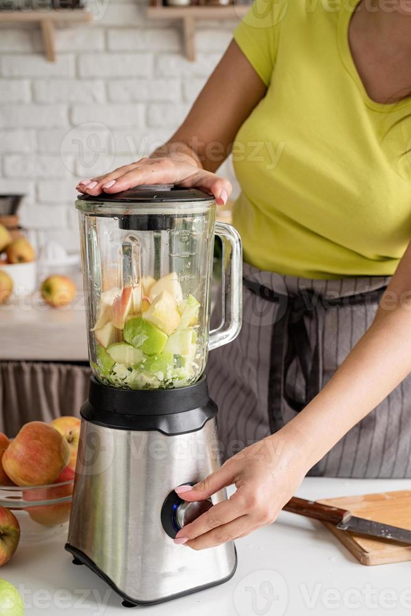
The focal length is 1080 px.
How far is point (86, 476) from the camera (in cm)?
104.8
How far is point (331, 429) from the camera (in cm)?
103.8
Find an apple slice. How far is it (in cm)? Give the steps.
Location: (163, 313)
Endpoints: (159, 293), (168, 335)
Size in the image = √((168 − 159)² + (335 − 293)²) = 43 px
Real size ≈ 4.0 cm
Depth = focal length × real size / size in the image = 1080 × 4.0 / 43 = 100.5 cm
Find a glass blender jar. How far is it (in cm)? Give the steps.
Location: (155, 285)
Endpoints: (155, 185), (155, 388)
Size in the image = 388 − 185 = 203 px
Real size ≈ 19.6 cm
Depth = focal length × real size / size in the image = 1080 × 19.6 / 203 = 104.3 cm
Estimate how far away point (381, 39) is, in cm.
131.3
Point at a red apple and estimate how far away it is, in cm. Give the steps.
Location: (70, 435)
Endpoints: (65, 416), (73, 472)
Size in the image = √((73 − 65)² + (472 − 416)²) = 57 px
Real size ≈ 6.4 cm
Depth = focal length × real size / size in the image = 1080 × 6.4 / 57 = 121.3 cm
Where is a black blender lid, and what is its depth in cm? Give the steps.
Location: (151, 194)
Endpoints: (78, 197), (211, 195)
Size in the image = √((211 − 78)² + (197 − 195)²) = 133 px
Real size ≈ 12.3 cm
Depth = focal length × real size / size in the image = 1080 × 12.3 / 133 = 99.9 cm
